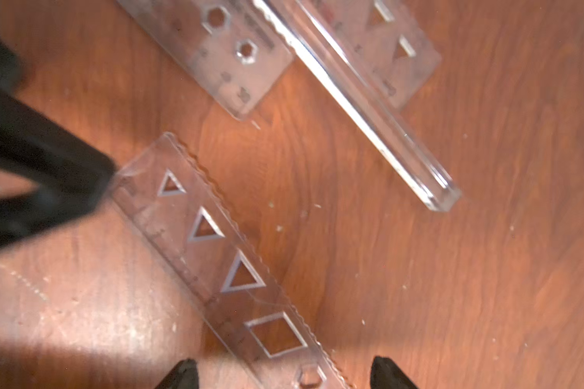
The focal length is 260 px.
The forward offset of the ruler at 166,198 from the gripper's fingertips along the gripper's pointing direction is 0.025 m.
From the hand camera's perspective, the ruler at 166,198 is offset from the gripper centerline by 0.055 m up.
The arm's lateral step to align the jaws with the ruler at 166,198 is 0.045 m left.
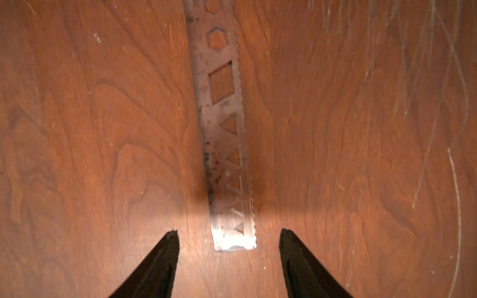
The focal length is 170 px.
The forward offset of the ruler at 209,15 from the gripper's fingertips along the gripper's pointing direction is 0.067 m.
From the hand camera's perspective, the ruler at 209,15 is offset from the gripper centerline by 0.110 m up.
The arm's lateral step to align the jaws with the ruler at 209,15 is 0.015 m left.
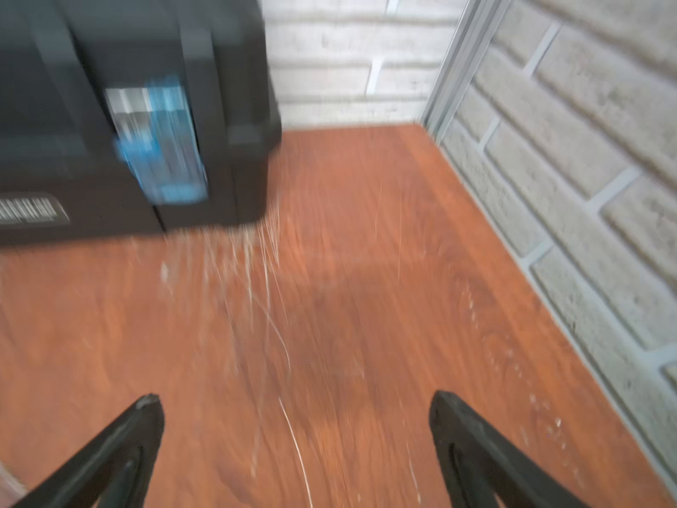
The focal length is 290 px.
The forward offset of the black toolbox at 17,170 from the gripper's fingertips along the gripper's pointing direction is 0.124 m.
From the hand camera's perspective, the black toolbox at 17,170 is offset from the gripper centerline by 0.049 m up.
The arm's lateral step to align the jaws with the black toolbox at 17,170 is 0.187 m left.
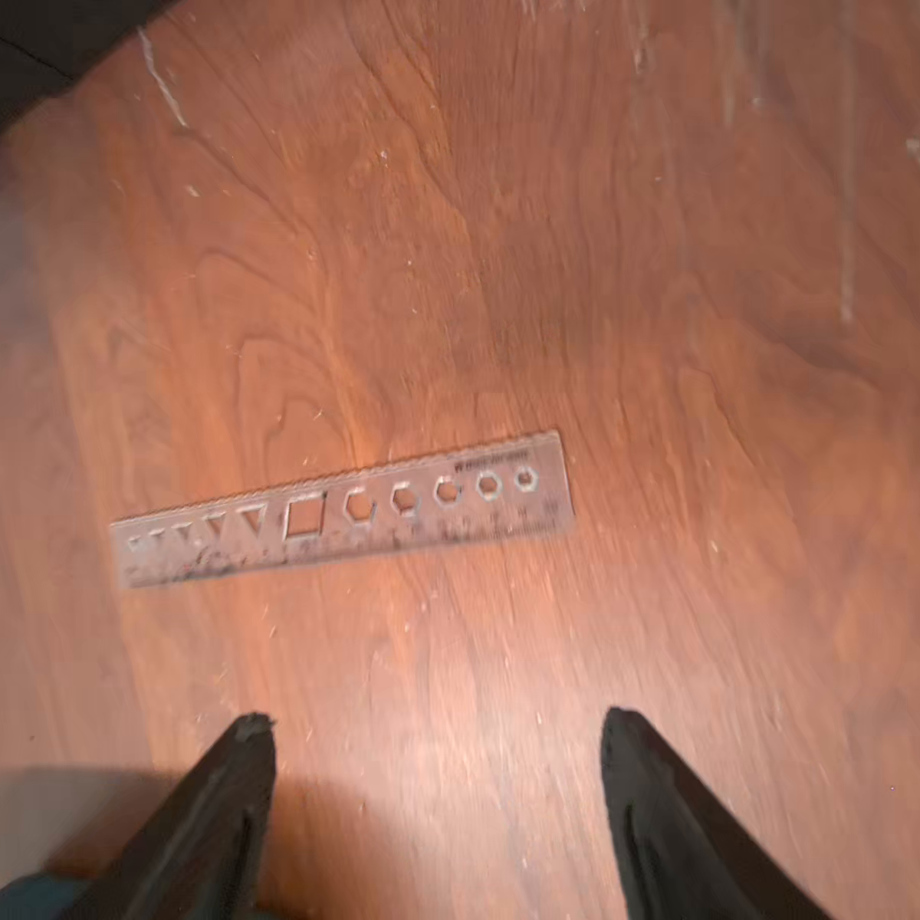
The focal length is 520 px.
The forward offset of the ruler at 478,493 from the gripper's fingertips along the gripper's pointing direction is 0.096 m.
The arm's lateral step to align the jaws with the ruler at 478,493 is 0.010 m right.
